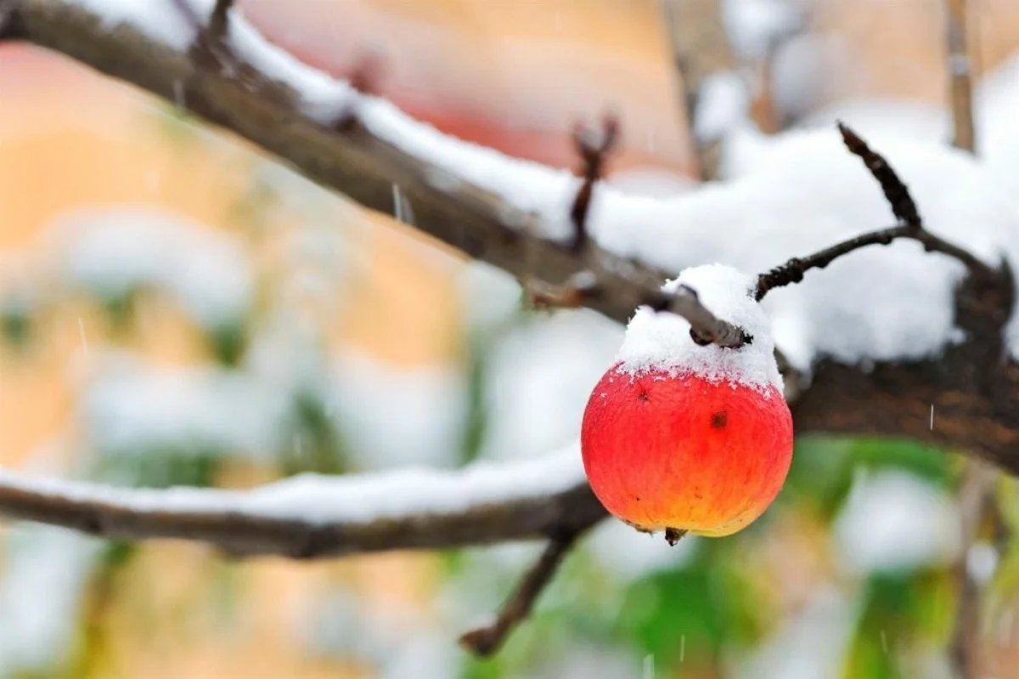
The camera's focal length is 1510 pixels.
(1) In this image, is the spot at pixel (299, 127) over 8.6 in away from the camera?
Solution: Yes.
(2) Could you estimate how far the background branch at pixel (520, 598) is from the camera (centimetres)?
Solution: Roughly 52.3 cm.
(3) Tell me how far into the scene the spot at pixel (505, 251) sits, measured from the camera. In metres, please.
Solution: Roughly 0.504 m.
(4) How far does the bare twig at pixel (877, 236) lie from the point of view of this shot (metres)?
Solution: Roughly 0.394 m.
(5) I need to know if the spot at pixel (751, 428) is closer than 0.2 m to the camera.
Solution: No.
